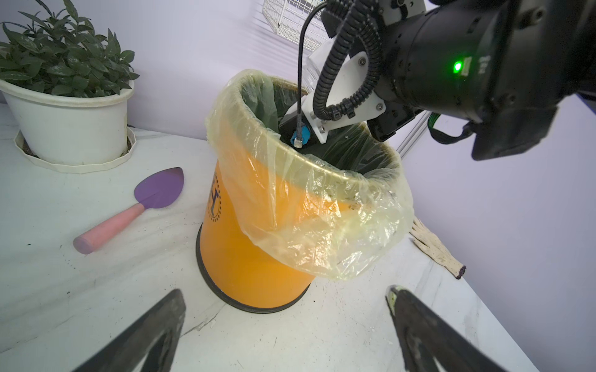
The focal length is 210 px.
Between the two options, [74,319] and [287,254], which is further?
[74,319]

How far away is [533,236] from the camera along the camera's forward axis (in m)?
0.543

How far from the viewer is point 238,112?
0.590 ft

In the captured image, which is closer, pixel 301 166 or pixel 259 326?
pixel 301 166

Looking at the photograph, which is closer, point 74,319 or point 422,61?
point 422,61

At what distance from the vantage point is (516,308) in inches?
21.73

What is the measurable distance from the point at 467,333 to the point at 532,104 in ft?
1.944

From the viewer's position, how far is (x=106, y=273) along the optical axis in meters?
0.286

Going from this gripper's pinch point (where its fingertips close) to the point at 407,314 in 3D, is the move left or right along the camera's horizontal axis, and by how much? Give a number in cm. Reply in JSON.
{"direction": "right", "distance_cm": 4.8}

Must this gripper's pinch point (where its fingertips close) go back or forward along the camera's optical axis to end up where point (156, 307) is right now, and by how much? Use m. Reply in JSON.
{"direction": "back", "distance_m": 0.017}

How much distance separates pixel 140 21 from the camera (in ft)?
1.355

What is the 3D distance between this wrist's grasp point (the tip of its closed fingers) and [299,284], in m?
0.225

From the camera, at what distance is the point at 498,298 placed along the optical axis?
583 mm

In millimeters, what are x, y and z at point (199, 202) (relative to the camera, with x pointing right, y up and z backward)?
(-191, -37, -427)

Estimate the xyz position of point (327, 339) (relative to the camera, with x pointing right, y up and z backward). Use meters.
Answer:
(0.056, -0.240, -0.342)

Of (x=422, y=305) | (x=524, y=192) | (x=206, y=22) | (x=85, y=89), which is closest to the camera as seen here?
(x=422, y=305)

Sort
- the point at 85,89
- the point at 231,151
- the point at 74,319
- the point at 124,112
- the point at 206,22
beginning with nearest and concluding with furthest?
the point at 231,151 < the point at 74,319 < the point at 85,89 < the point at 124,112 < the point at 206,22

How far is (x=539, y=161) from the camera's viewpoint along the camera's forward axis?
21.67 inches

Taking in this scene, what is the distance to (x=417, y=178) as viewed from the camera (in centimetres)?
81.6

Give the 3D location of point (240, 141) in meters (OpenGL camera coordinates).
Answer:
(-0.045, 0.033, -0.176)

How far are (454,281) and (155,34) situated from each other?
0.936 metres

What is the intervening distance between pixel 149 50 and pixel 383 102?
0.508 m

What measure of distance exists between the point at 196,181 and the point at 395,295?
49.3 centimetres

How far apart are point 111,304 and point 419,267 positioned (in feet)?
2.153

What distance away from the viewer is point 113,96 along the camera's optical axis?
33.0 centimetres

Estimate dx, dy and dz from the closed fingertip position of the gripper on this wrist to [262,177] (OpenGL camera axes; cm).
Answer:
(-2.5, 5.5, -7.7)

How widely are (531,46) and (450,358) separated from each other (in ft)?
0.383
